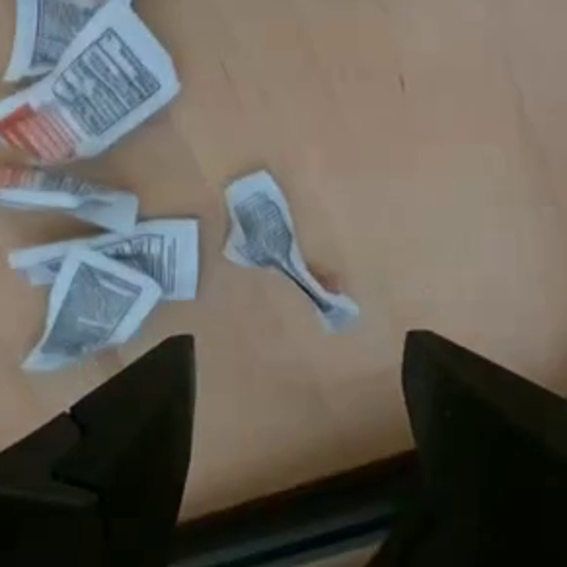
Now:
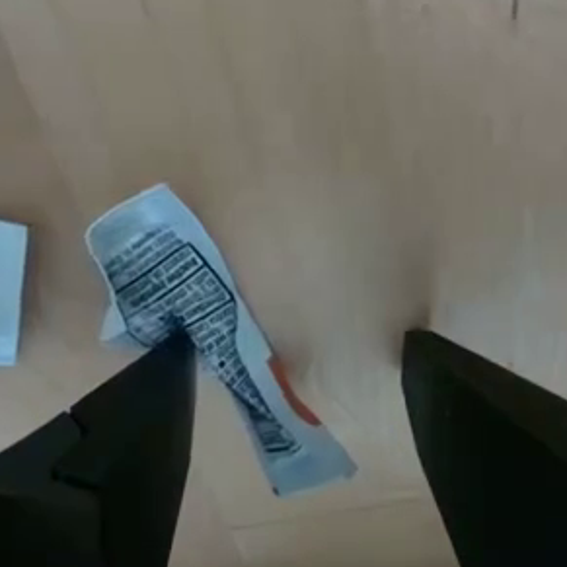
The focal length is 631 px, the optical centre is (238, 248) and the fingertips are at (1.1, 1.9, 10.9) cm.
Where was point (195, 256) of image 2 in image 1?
[275, 207]
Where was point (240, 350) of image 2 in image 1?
[293, 259]
